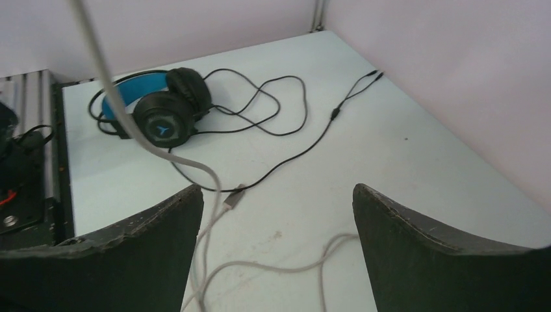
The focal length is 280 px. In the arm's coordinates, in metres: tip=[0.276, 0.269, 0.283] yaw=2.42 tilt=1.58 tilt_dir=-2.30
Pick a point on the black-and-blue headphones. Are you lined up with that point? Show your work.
Black-and-blue headphones: at (169, 110)
Spot straight below the gripper: (266, 307)
Offset right in the image ≈ -0.163 m
Offset up in the image ≈ 0.264 m
Image right, in the arm's axes = (cos(yaw), sin(yaw)) = (cos(2.42), sin(2.42)) = (-0.751, 0.661)
Image up, in the arm's axes = (-sin(yaw), cos(yaw)) = (-0.661, -0.751)
Move = offset right × image right + offset up × image up = -0.163 × (-0.751, 0.661) + 0.264 × (-0.661, -0.751) = (-0.052, -0.306) m
Goal = tip + move = (0.276, 0.269) + (-0.052, -0.306) = (0.224, -0.037) m
Length of the move = √((-0.052)² + (-0.306)²) = 0.310 m
Lined up (within 0.02 m)? 0.310 ≥ 0.02, so no
